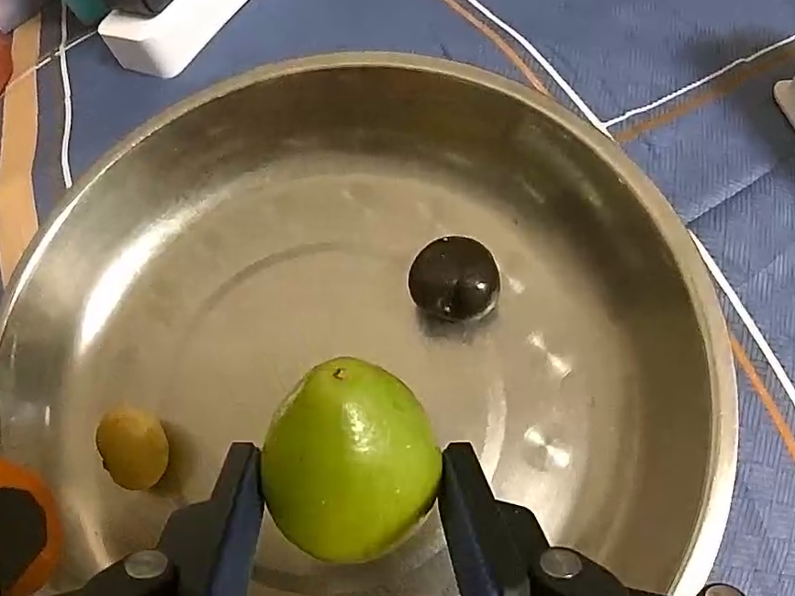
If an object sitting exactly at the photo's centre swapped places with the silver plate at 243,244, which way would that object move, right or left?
left
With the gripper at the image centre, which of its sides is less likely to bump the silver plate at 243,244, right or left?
right
